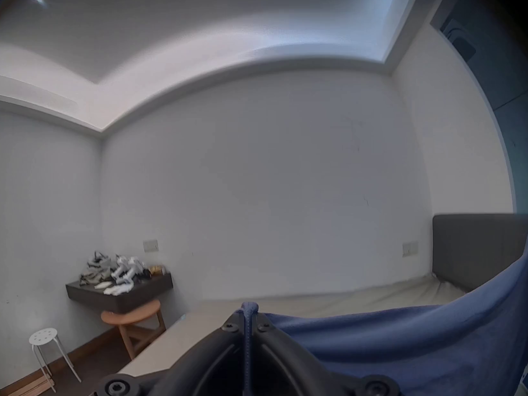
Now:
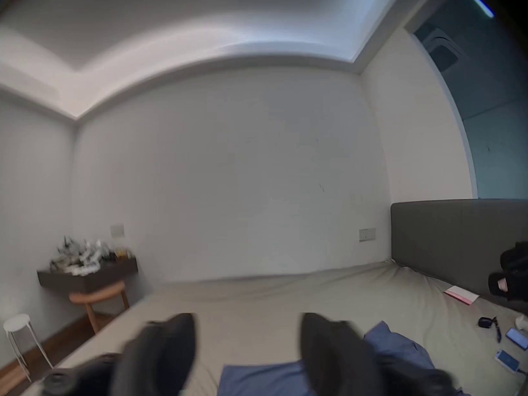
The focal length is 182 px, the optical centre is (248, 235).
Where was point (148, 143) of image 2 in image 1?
[179, 155]
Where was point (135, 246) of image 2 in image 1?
[170, 261]
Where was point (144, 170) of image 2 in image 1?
[177, 183]
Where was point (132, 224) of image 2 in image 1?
[166, 239]
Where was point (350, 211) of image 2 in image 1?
[393, 225]
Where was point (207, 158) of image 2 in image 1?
[245, 171]
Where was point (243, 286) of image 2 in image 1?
[286, 307]
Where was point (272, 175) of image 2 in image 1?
[314, 188]
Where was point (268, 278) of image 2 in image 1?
[310, 297]
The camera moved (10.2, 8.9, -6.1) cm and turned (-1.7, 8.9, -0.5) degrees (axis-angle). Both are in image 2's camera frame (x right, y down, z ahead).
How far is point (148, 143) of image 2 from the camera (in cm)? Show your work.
Same point in image 1: (179, 155)
Lens distortion: too large to triangulate
Depth by eye: about 132.9 cm
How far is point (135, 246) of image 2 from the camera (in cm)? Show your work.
Same point in image 1: (170, 261)
Lens distortion: too large to triangulate
Depth by eye: about 143.5 cm
